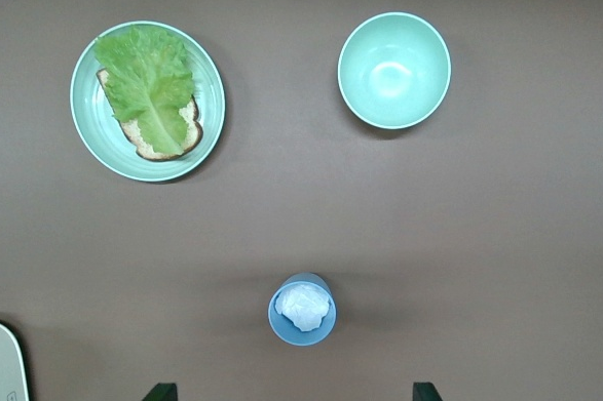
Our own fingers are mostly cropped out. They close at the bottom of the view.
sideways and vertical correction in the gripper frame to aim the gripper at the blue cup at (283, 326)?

3.8 centimeters to the left, then 7.3 centimeters down.

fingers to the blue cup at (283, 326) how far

About 33.7 centimeters.

